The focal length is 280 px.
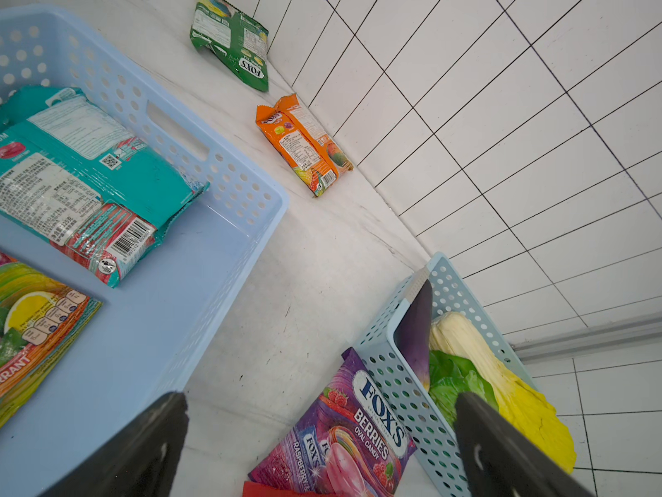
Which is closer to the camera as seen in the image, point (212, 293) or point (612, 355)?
point (212, 293)

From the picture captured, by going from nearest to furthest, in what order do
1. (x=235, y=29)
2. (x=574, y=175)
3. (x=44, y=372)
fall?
(x=44, y=372) < (x=574, y=175) < (x=235, y=29)

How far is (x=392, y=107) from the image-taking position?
1.705 ft

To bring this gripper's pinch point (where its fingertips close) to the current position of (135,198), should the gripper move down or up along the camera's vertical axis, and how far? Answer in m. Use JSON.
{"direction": "up", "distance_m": 0.093}

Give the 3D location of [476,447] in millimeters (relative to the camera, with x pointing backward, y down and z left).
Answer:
(-87, 57, -44)

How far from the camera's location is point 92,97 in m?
0.27

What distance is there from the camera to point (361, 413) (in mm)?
300

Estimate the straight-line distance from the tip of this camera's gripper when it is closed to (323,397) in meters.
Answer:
0.22

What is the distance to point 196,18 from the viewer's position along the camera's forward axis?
1.430 ft

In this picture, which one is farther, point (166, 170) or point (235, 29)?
point (235, 29)

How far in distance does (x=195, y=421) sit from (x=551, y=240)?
1.913 ft

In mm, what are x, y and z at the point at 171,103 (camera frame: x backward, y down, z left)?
(-256, -127, 150)

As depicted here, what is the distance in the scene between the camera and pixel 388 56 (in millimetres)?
483

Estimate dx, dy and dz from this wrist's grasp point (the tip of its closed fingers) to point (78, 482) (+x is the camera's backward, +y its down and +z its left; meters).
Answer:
(0.038, -0.004, 0.050)

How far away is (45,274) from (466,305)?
1.654 feet

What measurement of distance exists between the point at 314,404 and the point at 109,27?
505 mm

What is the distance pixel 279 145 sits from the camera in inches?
16.75

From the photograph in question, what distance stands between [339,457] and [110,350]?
225mm

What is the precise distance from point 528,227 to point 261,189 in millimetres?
475

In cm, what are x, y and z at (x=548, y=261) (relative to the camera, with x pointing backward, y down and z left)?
(-51.5, 2.3, -38.9)

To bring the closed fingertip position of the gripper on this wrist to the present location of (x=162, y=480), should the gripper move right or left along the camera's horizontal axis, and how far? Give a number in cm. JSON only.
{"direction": "left", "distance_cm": 4.6}

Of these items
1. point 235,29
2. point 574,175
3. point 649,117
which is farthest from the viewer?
point 235,29

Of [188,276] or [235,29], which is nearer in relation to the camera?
[188,276]

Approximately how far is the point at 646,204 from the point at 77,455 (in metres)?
0.69

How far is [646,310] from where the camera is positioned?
47.8 centimetres

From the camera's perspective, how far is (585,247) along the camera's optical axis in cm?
47.7

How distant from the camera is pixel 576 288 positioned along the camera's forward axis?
51.3 centimetres
